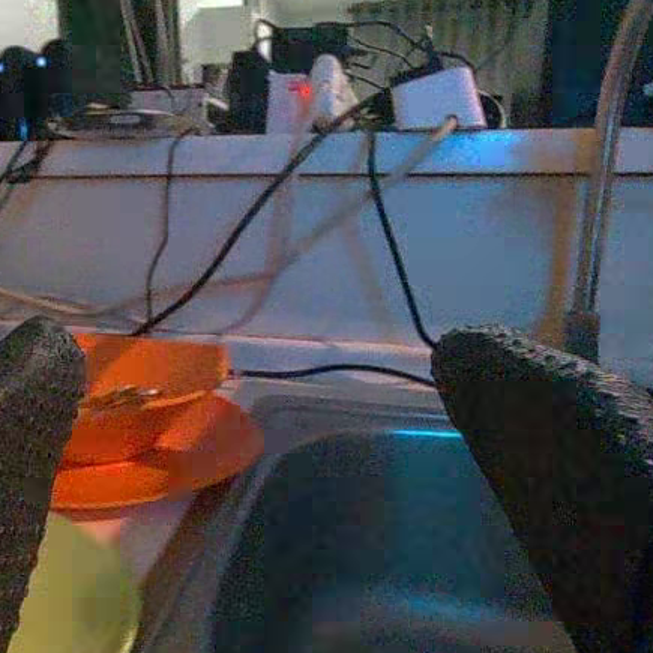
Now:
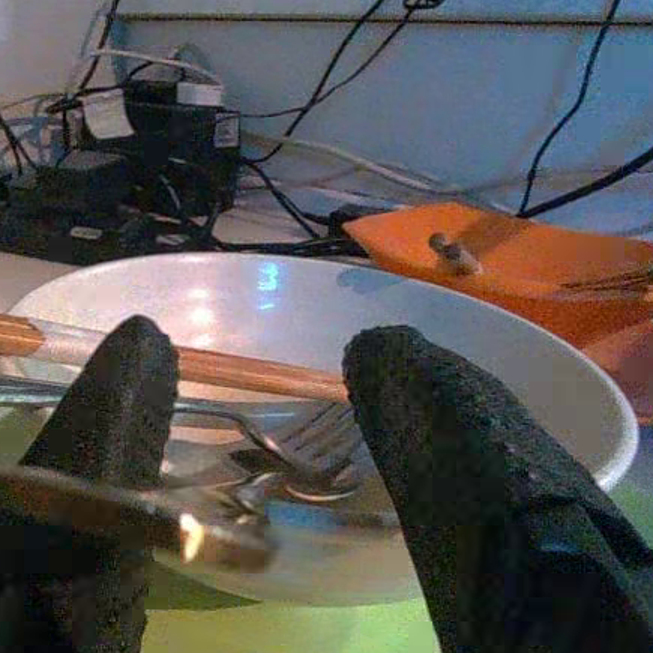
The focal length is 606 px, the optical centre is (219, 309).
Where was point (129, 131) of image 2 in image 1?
out of view
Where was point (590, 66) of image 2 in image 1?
[168, 209]
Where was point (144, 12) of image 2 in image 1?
out of view
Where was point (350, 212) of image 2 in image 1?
hidden
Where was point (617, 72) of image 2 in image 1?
[187, 212]
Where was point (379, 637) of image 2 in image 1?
out of view
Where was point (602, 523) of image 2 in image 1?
on the gripper
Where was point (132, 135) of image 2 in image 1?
out of view
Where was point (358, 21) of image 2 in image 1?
out of view
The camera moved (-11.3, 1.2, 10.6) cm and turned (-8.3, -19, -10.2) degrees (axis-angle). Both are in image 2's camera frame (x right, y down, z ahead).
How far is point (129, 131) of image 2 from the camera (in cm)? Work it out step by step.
In image 1: out of view, so can't triangulate
Depth ≈ 60.9 cm
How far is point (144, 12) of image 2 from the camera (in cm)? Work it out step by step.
In image 1: out of view, so can't triangulate
Depth ≈ 71.3 cm
